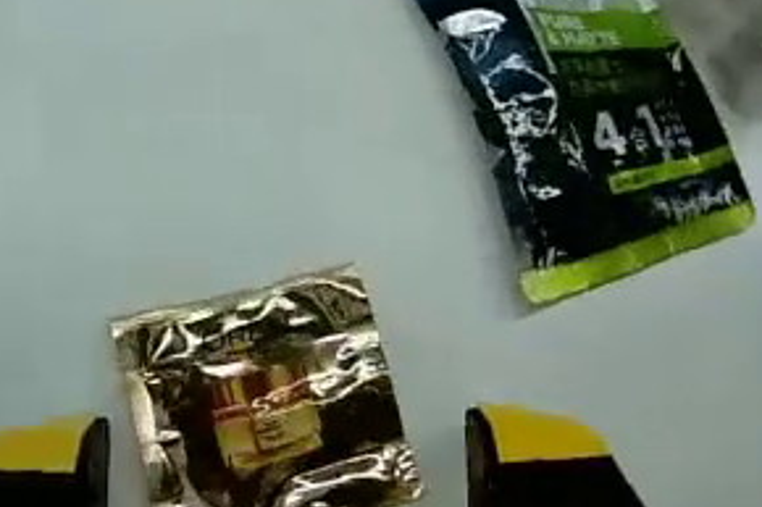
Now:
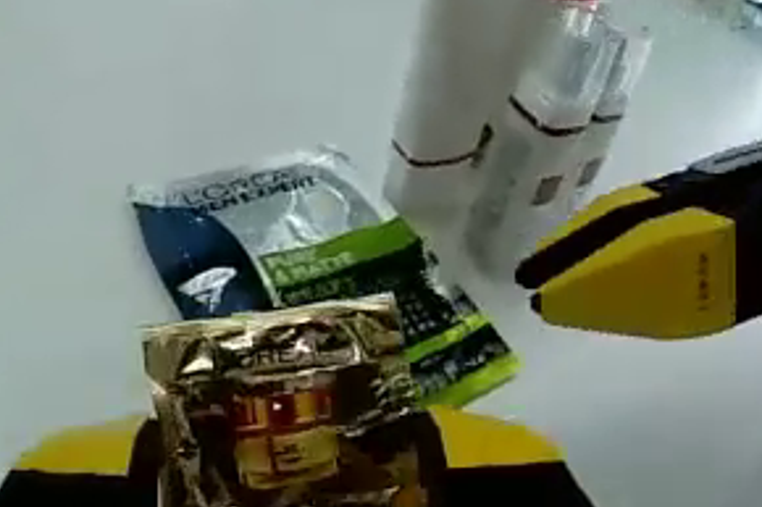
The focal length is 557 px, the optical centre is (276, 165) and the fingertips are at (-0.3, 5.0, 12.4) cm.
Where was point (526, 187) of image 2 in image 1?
out of view
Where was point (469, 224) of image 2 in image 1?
[725, 48]
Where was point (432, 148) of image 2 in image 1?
out of view
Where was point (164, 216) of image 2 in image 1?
out of view
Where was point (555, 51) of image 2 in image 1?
out of view
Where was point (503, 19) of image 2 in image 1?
out of view
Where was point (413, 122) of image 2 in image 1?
out of view
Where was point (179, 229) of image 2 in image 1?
out of view
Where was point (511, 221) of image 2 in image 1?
out of view
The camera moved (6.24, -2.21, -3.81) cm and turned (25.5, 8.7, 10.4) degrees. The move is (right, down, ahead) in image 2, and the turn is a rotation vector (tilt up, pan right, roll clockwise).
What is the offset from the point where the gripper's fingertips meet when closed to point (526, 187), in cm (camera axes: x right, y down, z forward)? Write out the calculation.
Same point in image 1: out of view, so can't triangulate
Depth by eye ~ 20.6 cm
Right of the camera ~ 10.0 cm
Down from the camera ~ 0.9 cm
From the fingertips = (right, down, depth) - fingertips = (10.0, 0.9, 20.6) - (-0.3, 5.0, 12.4) = (10.3, -4.1, 8.2) cm
Is that point where the fingertips would close? no
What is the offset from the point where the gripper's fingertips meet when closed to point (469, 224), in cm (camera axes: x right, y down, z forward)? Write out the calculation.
Same point in image 1: (725, 48)
Lens distortion: too large to triangulate
Depth by eye ~ 24.6 cm
Right of the camera ~ 8.9 cm
Down from the camera ~ 2.7 cm
From the fingertips = (right, down, depth) - fingertips = (8.9, 2.7, 24.6) - (-0.3, 5.0, 12.4) = (9.2, -2.3, 12.2) cm
Is that point where the fingertips would close? no
